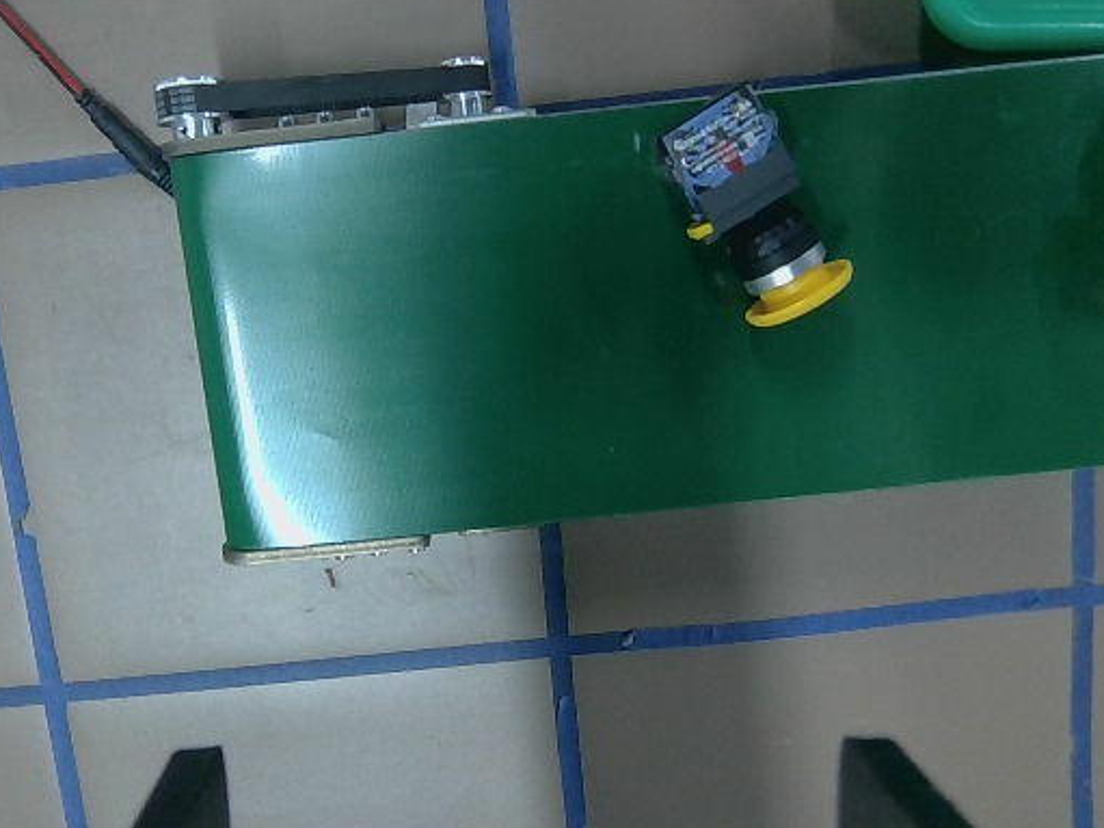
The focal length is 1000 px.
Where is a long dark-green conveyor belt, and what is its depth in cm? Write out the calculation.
Position in the image: (467, 325)
Endpoints: (651, 107), (694, 505)
Size in pixels = sqrt((694 - 651)^2 + (505 - 107)^2) = 400 px
True size: about 14.6 cm
Depth = focal length * true size / size in pixels = 1000 * 14.6 / 400 = 36.5 cm
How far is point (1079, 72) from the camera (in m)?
0.35
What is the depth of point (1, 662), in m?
0.47
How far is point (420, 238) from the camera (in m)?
0.36
